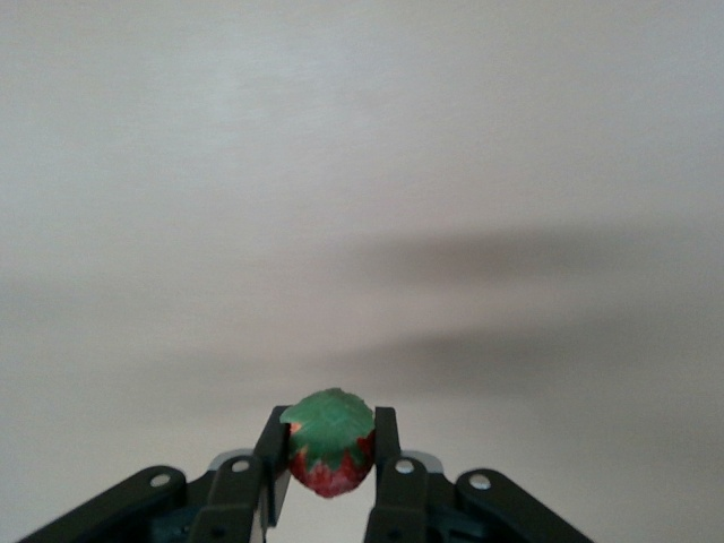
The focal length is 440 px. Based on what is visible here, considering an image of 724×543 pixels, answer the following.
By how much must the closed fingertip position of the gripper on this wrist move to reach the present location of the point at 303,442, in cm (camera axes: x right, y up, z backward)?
(-0.8, 0.8, 3.0)

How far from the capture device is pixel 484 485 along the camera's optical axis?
0.107m

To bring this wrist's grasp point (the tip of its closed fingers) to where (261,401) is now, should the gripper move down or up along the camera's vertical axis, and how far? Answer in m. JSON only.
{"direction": "down", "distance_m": 0.024}

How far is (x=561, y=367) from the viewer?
0.269 meters

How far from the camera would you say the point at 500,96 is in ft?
0.775

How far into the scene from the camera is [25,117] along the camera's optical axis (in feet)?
0.838

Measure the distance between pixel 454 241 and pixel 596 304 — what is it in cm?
9.4

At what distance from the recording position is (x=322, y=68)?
239 mm

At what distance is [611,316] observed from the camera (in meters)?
0.260

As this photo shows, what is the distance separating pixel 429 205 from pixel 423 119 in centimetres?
4.7

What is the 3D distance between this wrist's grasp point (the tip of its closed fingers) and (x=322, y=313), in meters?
0.114

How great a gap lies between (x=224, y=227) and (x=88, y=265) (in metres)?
0.093

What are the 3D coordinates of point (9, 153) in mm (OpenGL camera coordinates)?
(-213, 72, -261)

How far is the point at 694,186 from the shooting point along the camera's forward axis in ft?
0.787

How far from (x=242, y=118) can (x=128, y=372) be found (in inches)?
7.17

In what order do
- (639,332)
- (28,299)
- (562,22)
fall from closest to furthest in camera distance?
(562,22) < (639,332) < (28,299)

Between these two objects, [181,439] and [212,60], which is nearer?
[212,60]

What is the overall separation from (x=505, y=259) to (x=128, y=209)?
0.228 metres

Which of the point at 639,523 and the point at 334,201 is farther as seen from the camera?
the point at 639,523

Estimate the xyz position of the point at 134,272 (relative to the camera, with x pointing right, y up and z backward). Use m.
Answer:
(-0.145, 0.001, -0.273)

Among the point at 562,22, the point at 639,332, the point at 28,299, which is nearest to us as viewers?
the point at 562,22

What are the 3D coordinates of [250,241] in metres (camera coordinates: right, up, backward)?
(-0.069, 0.019, -0.264)

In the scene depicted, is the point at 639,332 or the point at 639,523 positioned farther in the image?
the point at 639,523

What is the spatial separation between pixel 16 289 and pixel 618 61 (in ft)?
1.255

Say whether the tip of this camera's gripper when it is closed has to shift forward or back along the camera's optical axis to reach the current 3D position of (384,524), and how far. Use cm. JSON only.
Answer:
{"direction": "back", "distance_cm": 7.5}

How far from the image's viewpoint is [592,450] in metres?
0.281

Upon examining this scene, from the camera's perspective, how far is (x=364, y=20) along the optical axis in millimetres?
232
